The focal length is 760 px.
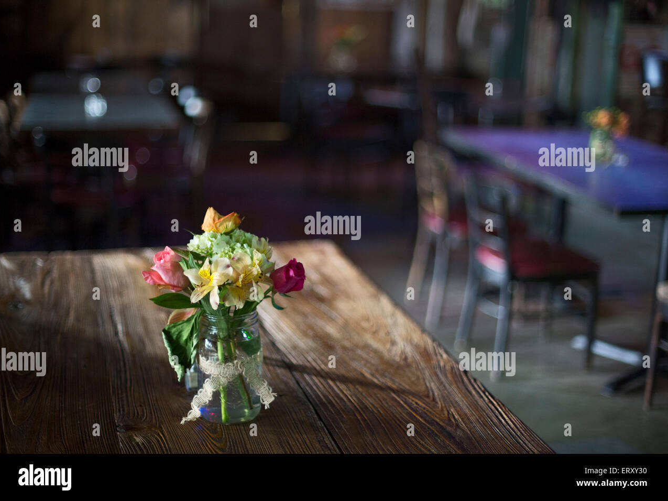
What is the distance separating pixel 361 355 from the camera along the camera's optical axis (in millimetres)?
1667

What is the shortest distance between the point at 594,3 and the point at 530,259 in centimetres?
353

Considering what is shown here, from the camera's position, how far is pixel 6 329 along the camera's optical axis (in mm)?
1755

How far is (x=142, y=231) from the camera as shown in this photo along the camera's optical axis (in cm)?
471

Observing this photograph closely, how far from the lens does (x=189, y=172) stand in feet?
14.4

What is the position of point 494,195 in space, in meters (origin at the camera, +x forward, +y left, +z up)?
(2.97, -0.63, 0.22)

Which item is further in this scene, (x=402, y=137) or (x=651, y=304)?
(x=402, y=137)

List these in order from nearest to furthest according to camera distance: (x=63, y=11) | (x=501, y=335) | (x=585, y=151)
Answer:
(x=501, y=335) < (x=585, y=151) < (x=63, y=11)

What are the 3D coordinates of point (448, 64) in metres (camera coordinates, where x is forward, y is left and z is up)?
(8.13, -1.22, 1.99)

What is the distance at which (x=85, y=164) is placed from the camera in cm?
407

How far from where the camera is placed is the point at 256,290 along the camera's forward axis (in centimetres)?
127

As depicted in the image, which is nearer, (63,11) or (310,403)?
(310,403)

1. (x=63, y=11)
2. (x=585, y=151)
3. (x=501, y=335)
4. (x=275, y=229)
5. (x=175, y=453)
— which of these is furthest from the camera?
(x=63, y=11)

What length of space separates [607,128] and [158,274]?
8.86ft

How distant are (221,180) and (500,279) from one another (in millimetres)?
3935

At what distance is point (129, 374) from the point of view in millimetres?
1544

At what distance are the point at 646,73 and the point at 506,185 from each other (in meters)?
0.90

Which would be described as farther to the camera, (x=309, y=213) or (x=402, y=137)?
(x=402, y=137)

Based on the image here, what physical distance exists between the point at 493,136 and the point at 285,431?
121 inches

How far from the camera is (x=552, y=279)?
307 centimetres

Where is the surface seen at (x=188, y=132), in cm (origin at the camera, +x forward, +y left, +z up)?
(527, 101, 82)

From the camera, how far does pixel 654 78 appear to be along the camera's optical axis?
385 centimetres

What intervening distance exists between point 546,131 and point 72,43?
15.2ft
